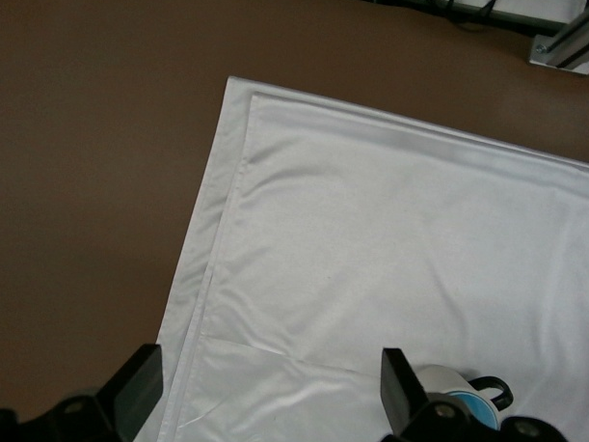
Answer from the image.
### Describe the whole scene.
A folded, slightly wrinkled white cloth lies on a plain brown surface and runs off the right side of the view. Two black gripper fingers come in from the bottom edge, and a white mug with a black handle and a light blue inside is partly hidden behind the right one. In the top right corner there are dark cables and part of a metal frame.

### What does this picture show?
A gripper's black fingers reach over a folded white cloth on a brown surface, with a mug partly visible near the bottom.

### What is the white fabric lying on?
It is lying on a brown surface.

### Is pixel (x=150, y=173) less than 300 mm away from where the picture was taken? Answer yes or no.
no

### What's the camera's distance to the mug @ (x=445, y=381)? Give it in millimeters. Number only.
452

### Estimate how far from the lens pixel (x=529, y=202) is. Give it in millimeters. Number only.
505

